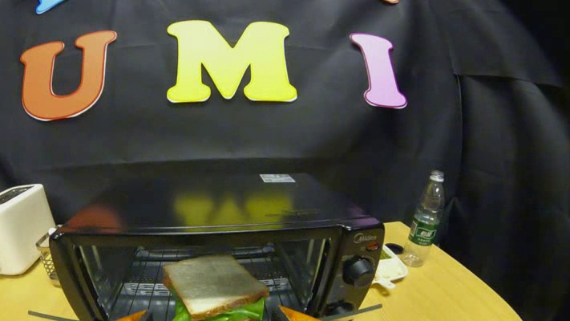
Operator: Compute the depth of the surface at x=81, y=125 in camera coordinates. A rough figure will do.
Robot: 49 centimetres
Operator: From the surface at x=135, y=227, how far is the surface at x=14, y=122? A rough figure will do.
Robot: 67 centimetres
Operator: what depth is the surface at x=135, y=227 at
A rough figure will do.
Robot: 18 centimetres
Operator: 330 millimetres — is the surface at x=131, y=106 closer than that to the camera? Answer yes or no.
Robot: No
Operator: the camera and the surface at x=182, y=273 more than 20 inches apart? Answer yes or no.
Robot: No
